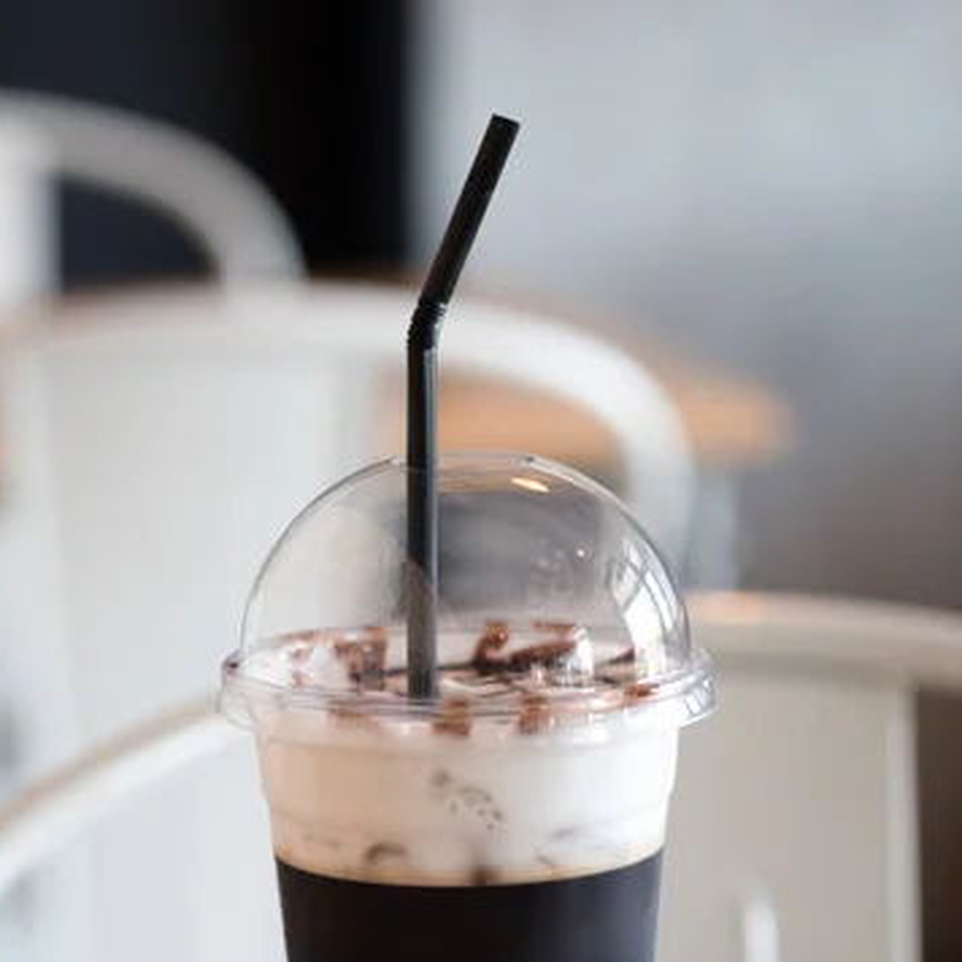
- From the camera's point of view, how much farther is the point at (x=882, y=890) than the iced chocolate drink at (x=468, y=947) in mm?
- 345 mm.
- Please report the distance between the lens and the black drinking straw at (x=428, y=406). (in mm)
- 757 mm.
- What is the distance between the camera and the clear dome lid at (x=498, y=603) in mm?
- 794 mm.
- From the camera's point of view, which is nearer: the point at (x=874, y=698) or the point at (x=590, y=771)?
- The point at (x=590, y=771).
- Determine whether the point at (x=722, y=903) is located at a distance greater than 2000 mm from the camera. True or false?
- False.
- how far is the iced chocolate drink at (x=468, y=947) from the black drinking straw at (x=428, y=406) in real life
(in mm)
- 110 mm.
